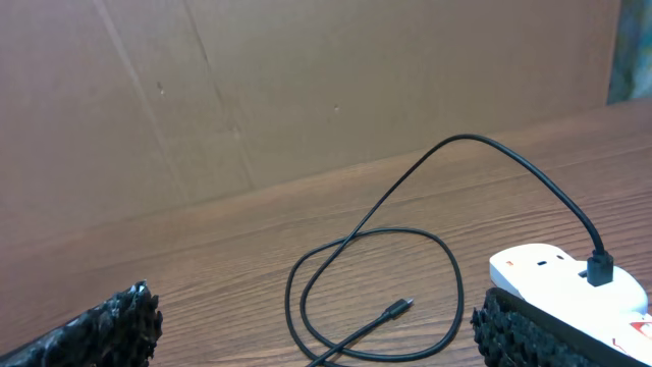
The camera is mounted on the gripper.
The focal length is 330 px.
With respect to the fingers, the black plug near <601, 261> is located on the right.
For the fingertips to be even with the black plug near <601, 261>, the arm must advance 9.7 cm.
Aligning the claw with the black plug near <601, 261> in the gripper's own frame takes 17.5 cm right and 6.0 cm down.
